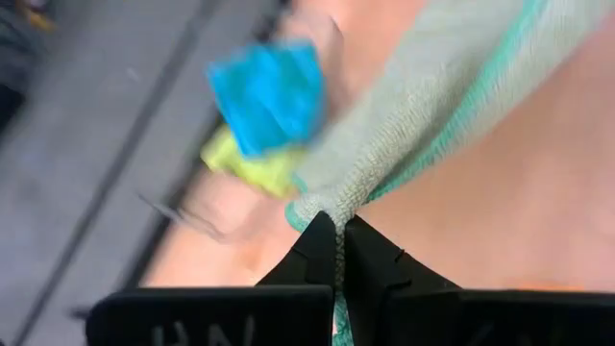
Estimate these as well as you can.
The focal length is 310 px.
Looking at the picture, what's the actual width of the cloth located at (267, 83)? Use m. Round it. 0.14 m
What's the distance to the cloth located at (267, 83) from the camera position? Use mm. 376 mm
